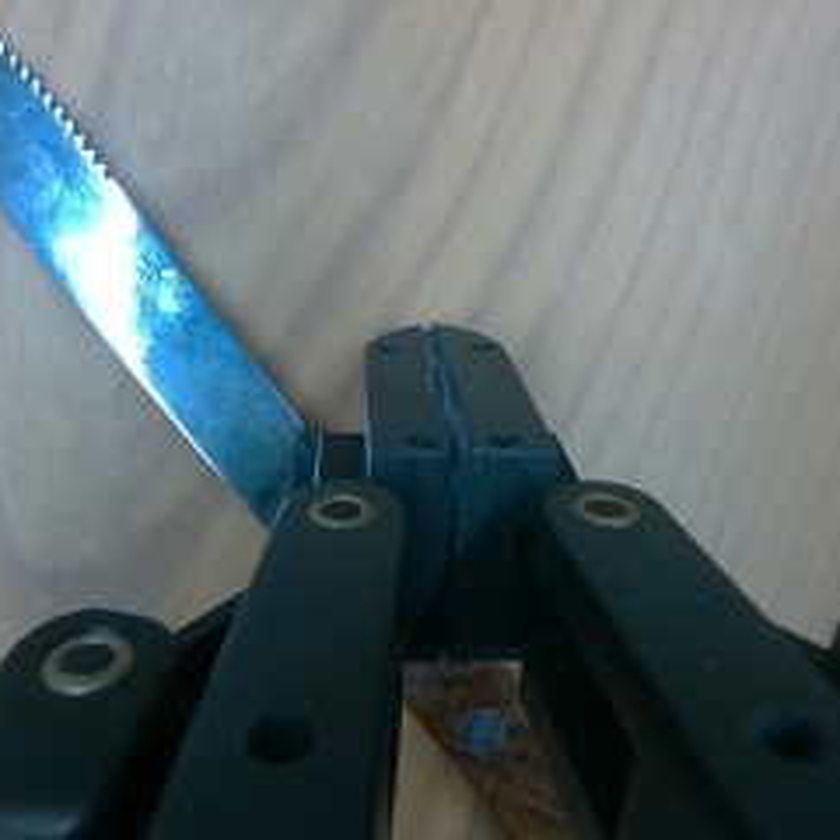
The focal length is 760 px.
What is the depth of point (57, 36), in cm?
10.9
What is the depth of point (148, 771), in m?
0.054
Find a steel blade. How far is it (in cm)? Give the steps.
Location: (15, 138)
Edges: (49, 271), (132, 207)
Size in pixels = √((132 - 49)² + (271 - 207)²) = 105 px
Real size ≈ 1.5 cm
Depth = focal length × real size / size in pixels = 760 × 1.5 / 105 = 10.9 cm
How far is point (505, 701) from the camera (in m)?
0.098
